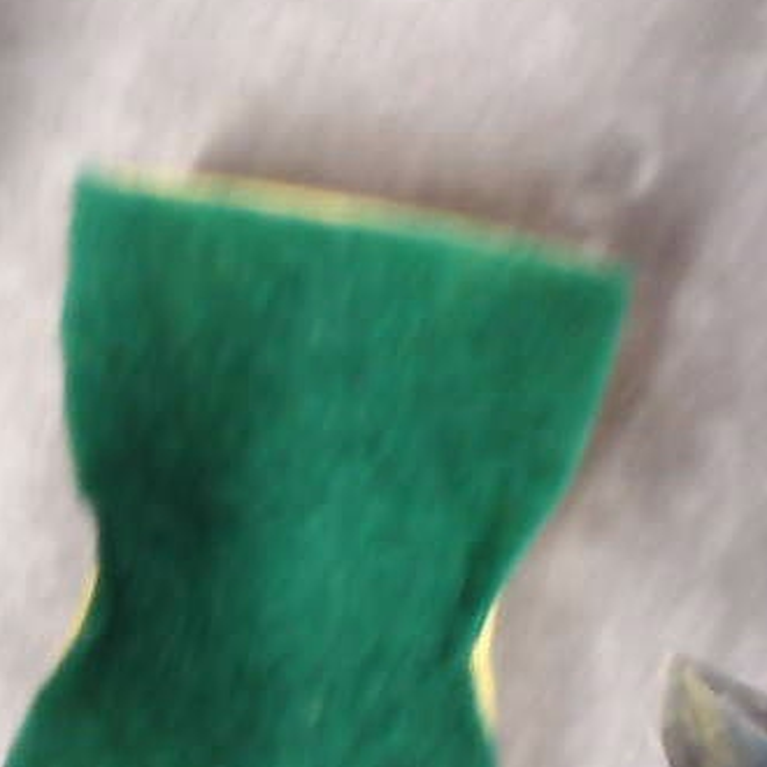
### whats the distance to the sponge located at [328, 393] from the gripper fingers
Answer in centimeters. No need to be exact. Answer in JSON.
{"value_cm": 4}

